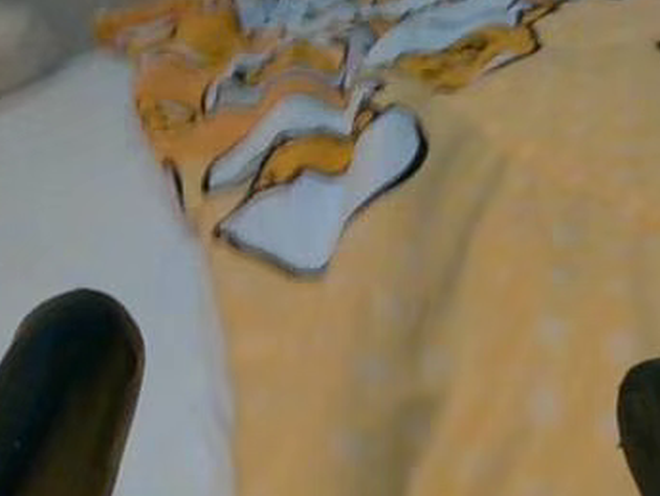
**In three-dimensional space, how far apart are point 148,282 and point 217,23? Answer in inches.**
23.3

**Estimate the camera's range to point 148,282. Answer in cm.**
44.0

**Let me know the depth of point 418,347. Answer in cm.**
29.2

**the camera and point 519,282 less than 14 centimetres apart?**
no

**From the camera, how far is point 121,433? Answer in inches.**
3.9

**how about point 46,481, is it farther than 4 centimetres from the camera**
yes

